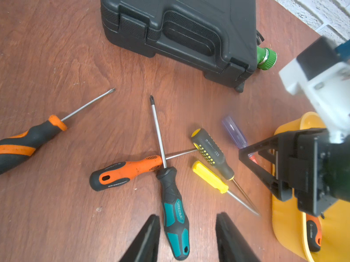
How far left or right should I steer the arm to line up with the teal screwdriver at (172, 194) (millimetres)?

22mm to the left

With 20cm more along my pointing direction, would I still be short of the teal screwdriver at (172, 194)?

no

